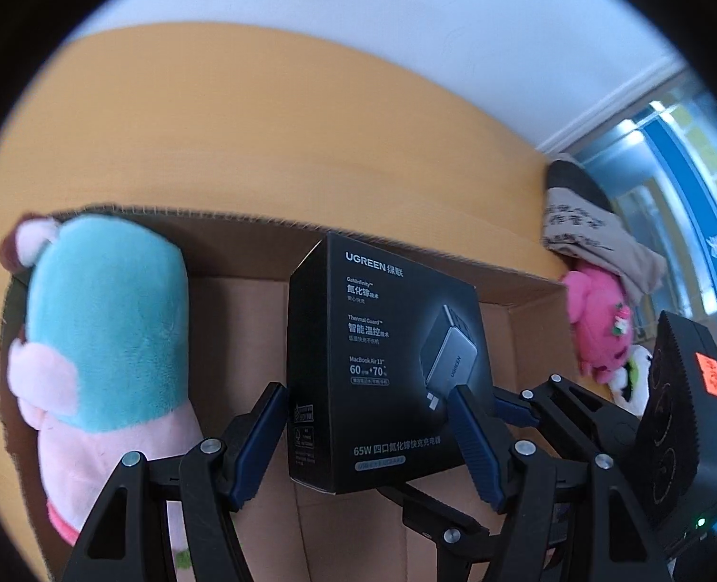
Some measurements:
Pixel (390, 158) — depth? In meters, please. 0.344 meters
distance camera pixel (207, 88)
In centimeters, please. 25.5 centimeters
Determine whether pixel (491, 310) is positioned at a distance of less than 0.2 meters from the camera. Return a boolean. False
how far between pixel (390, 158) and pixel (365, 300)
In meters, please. 0.292 meters
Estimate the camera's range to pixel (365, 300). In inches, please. 4.4 inches
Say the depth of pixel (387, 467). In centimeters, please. 9.4 centimeters
